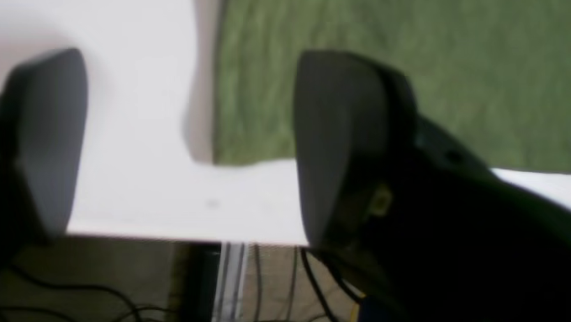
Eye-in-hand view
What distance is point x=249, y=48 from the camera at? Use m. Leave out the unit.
0.159
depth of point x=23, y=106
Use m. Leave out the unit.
0.072
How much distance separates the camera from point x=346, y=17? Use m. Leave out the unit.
0.173
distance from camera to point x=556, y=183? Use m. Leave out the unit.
0.227
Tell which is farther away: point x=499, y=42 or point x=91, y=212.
point x=499, y=42
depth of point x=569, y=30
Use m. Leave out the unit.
0.218
